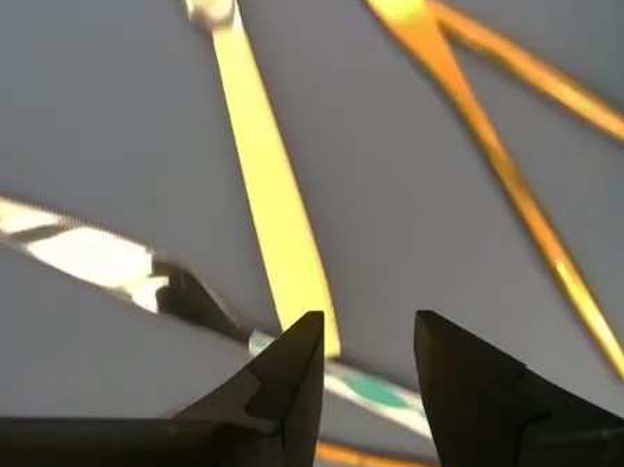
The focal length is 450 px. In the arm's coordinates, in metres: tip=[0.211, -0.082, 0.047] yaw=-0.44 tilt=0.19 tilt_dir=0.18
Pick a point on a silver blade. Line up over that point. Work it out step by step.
Silver blade: at (98, 257)
Where the gripper would land: (329, 265)
Error right in the picture: about -0.081 m
Error up in the picture: about 0.006 m
Picture right, in the arm's axes = (cos(yaw), sin(yaw)) = (cos(-0.44), sin(-0.44)) = (0.905, -0.426)
Picture up, in the arm's axes = (-sin(yaw), cos(yaw)) = (0.426, 0.905)
Move = error right * picture right + error up * picture up = -0.081 * (0.905, -0.426) + 0.006 * (0.426, 0.905) = (-0.071, 0.040) m
Target = tip + move = (0.211, -0.082) + (-0.071, 0.040) = (0.140, -0.042) m
Distance to move = sqrt((-0.071)^2 + 0.040^2) = 0.081 m
Lined up before moving (within 0.02 m)? 0.081 >= 0.02, so no
